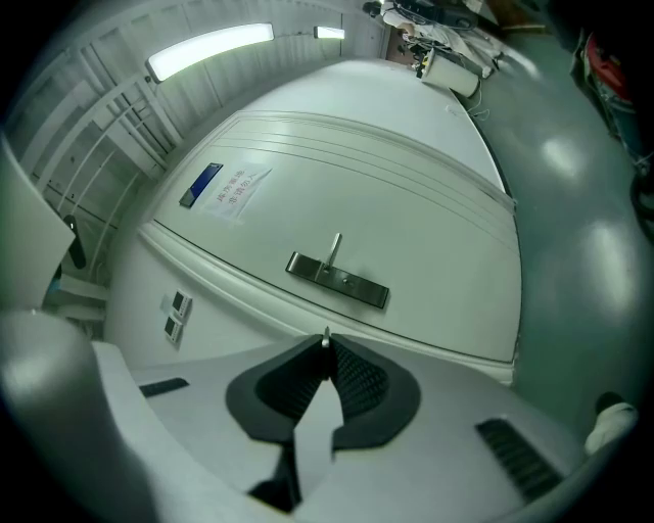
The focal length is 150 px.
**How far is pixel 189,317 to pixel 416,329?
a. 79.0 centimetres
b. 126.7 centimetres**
a.

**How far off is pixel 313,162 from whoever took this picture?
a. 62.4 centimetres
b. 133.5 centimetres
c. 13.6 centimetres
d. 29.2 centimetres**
a.

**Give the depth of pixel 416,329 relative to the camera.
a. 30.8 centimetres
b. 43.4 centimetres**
b.

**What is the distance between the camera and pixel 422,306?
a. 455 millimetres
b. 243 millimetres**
a.

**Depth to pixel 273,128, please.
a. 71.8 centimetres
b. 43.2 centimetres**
a.

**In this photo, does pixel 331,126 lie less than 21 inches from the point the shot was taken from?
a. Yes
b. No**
b.

